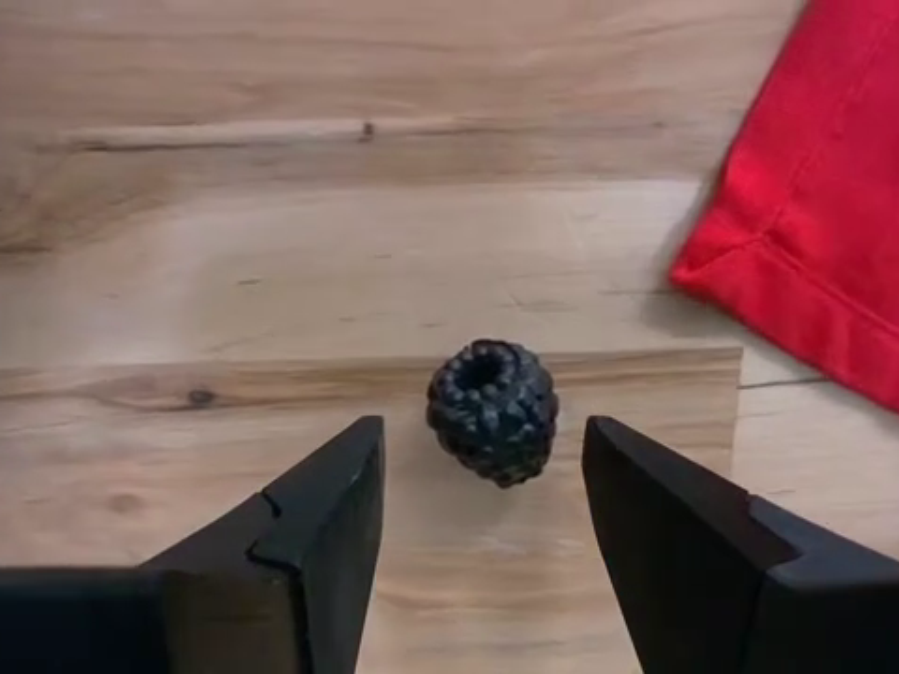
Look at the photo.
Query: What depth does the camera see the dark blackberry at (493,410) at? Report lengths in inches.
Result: I'd estimate 4.0 inches.
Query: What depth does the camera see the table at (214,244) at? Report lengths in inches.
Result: I'd estimate 4.5 inches.
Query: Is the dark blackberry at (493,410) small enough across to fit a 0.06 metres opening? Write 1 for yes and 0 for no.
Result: 1
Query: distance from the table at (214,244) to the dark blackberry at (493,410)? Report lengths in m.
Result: I get 0.060 metres.
